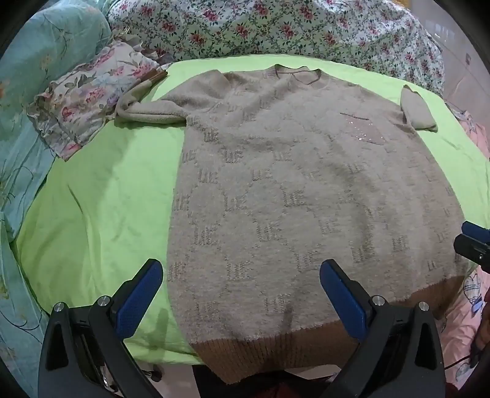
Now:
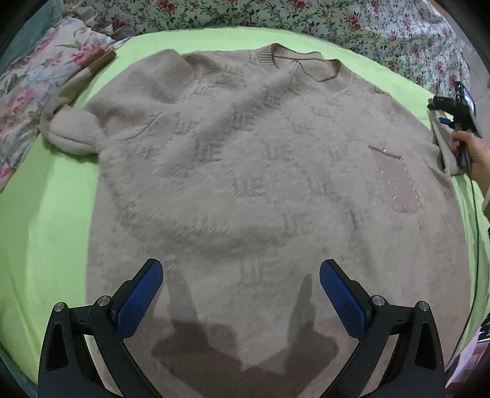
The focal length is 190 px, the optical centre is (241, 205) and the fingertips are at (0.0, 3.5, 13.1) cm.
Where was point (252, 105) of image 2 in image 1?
[268, 97]
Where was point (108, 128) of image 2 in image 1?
[186, 108]
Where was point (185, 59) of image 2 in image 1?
[225, 76]
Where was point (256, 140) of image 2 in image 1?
[273, 112]
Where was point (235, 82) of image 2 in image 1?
[256, 88]
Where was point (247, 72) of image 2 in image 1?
[262, 82]
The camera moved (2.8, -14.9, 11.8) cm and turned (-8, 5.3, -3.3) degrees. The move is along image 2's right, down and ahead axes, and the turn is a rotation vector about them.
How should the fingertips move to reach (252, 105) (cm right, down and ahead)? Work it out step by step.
In image 1: (268, 97)
Lens distortion: too large to triangulate
Depth ≈ 18.7 cm
Right of the camera ≈ 1.2 cm
Down from the camera ≈ -10.9 cm
From the fingertips = (right, down, depth) - fingertips = (1.2, -10.9, 18.7) - (0.0, 3.5, 13.1) = (1.2, -14.4, 5.6) cm
Is that point where the fingertips would close? no
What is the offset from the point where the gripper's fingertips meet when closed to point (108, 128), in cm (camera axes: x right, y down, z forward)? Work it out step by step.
In image 1: (186, 108)
Lens distortion: too large to triangulate
Depth ≈ 17.8 cm
Right of the camera ≈ -16.5 cm
Down from the camera ≈ -9.6 cm
From the fingertips = (right, down, depth) - fingertips = (-16.5, -9.6, 17.8) - (0.0, 3.5, 13.1) = (-16.5, -13.1, 4.7) cm
Is that point where the fingertips would close? no
